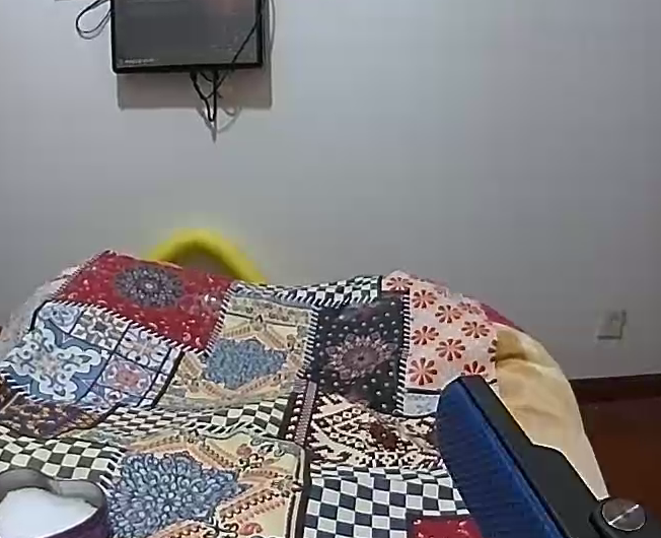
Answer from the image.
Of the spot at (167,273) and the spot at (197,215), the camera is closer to the spot at (167,273).
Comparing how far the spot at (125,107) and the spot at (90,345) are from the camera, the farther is the spot at (125,107).
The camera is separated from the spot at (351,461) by 0.60 meters.
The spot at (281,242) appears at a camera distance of 1.69 meters.
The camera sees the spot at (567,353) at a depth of 1.80 meters.
